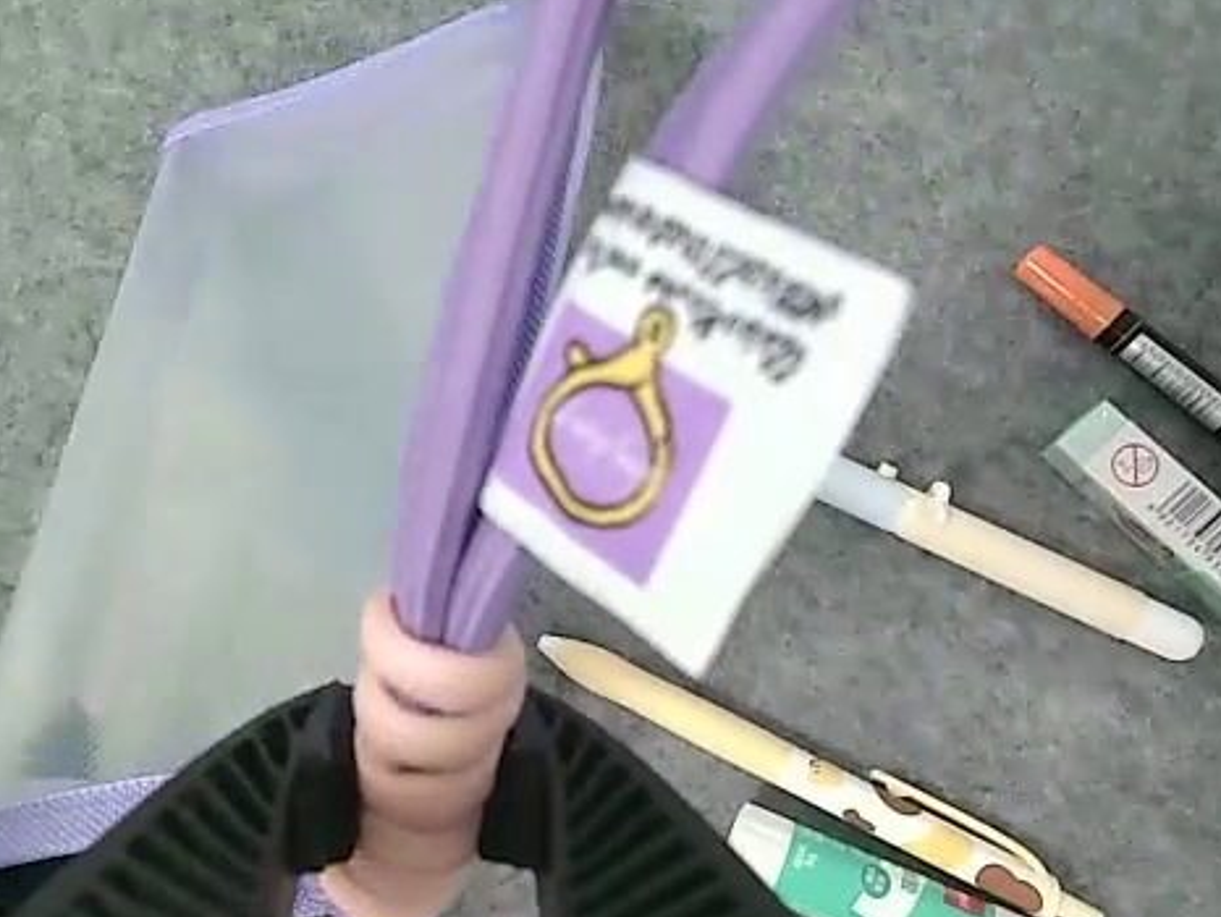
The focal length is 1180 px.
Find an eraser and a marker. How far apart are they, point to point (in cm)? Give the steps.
Eraser: pixel (1177, 517), depth ~ 26.9 cm
Marker: pixel (1167, 373), depth ~ 28.4 cm
Difference across the image ~ 3.5 cm
Depth difference = 28.4 - 26.9 = 1.5 cm
Straight-line distance = sqrt(difference across the image**2 + depth difference**2) = sqrt(3.5**2 + 1.5**2) = 3.8 cm
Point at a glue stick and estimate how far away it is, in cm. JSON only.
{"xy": [902, 897], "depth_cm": 27.0}
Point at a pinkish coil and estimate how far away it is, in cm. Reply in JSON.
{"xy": [433, 805], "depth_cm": 11.8}
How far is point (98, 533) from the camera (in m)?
0.34
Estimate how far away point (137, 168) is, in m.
0.35
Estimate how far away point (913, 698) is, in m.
0.29
